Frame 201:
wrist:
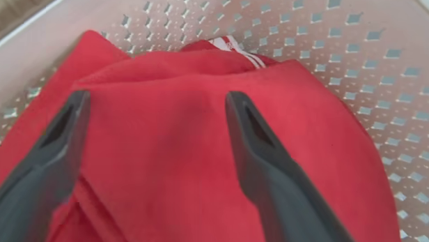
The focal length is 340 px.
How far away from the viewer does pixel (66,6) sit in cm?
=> About 11.5 centimeters.
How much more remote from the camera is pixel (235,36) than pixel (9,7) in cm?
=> Just about 13.9 centimeters.
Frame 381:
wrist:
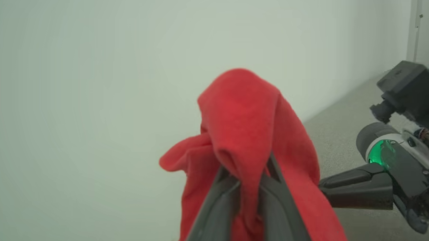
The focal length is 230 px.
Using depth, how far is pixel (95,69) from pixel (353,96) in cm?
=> Roughly 90.2 centimeters in a straight line.
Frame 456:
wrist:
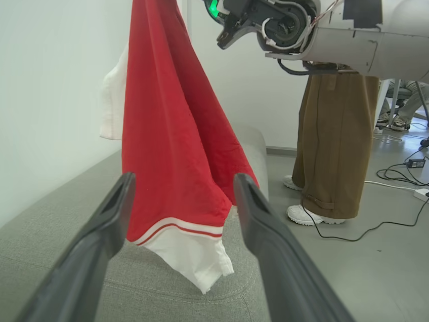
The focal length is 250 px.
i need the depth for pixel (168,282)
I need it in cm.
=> Depth: 36.5 centimeters.
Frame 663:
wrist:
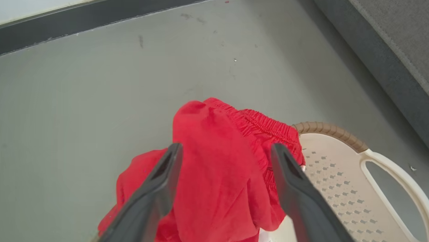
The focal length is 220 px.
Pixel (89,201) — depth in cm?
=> 31.1 centimeters, roughly.
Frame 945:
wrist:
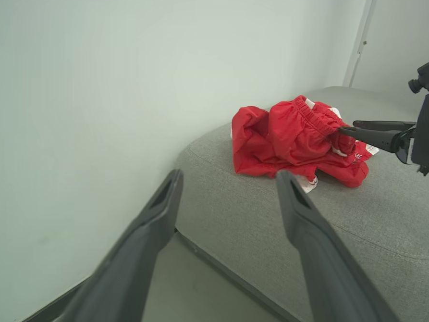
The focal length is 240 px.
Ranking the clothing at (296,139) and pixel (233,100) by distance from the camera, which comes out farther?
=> Pixel (233,100), it's more distant.
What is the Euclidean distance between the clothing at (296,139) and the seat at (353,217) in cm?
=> Looks like 15.4 centimeters.
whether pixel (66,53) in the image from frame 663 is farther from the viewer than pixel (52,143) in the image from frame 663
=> Yes.
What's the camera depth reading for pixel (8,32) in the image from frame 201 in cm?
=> About 10.1 centimeters.
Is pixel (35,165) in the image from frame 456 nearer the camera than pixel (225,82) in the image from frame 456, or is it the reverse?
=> Pixel (35,165) in the image from frame 456.
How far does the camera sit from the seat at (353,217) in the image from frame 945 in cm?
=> Looks like 35.1 centimeters.
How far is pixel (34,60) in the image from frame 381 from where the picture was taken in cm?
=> I'd estimate 37.9 centimeters.
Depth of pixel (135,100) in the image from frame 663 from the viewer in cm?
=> I'd estimate 37.9 centimeters.
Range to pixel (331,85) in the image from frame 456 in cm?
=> Its depth is about 91.3 centimeters.
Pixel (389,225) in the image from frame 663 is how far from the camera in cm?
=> 21.8 centimeters from the camera.
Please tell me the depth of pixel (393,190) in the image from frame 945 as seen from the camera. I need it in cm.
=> Around 38.5 centimeters.
